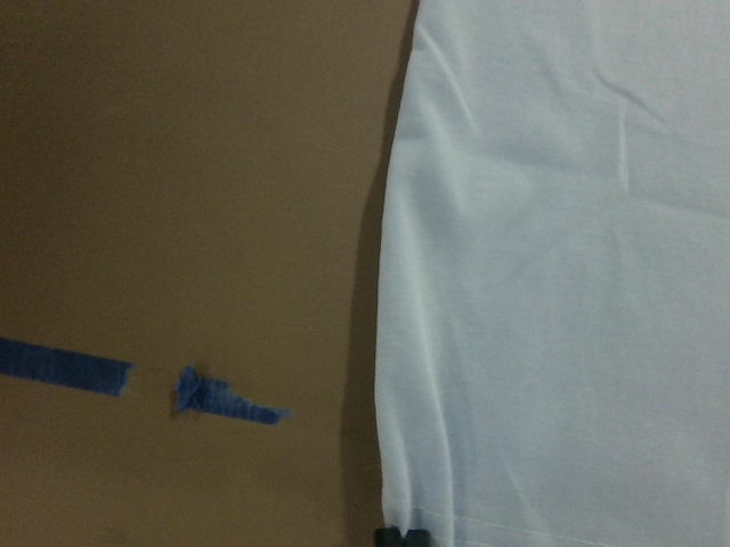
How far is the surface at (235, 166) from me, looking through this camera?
16.9 cm.
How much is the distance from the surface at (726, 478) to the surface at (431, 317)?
12.3 cm.
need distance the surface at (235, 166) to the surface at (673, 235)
15.6 cm.
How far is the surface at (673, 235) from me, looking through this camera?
19.2 cm.
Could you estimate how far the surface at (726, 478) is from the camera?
18.9 cm.
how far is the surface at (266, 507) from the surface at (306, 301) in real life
6.4 cm.
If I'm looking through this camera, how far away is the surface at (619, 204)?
18.9 cm.
